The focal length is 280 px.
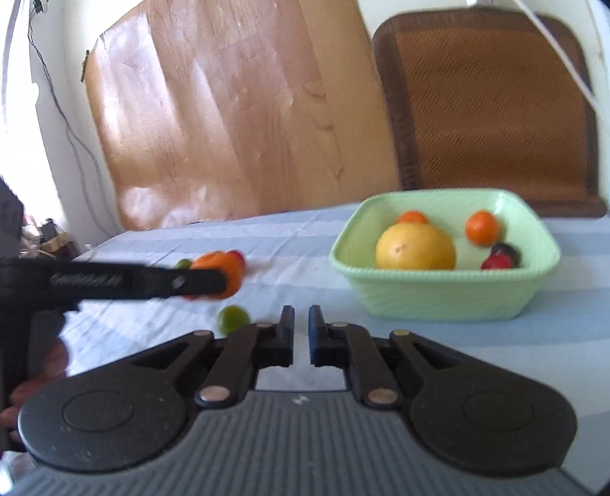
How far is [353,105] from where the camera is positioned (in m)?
0.41

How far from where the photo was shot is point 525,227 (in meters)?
0.19

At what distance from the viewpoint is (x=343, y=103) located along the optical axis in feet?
1.35

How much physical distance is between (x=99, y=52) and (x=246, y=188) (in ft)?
2.00

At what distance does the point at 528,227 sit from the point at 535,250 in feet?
0.10

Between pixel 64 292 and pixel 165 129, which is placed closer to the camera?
pixel 64 292

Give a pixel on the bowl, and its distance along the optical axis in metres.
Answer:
[442,297], 0.166 metres

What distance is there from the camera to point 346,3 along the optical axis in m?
0.32

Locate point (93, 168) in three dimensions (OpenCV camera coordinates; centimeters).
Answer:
(-65.6, -24.7, 72.0)

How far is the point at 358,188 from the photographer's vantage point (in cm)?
47.4

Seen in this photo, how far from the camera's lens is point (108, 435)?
0.04m

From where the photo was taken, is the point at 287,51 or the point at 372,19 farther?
the point at 287,51

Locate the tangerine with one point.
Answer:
(234, 274)

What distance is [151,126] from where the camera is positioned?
568 millimetres

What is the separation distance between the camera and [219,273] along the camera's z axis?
17.5 cm

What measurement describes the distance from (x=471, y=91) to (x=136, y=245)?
69.3 centimetres

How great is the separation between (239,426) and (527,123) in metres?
0.49

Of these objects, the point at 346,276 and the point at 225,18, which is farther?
the point at 225,18

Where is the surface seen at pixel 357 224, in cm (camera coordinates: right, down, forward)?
(5.7, -2.0, 26.9)
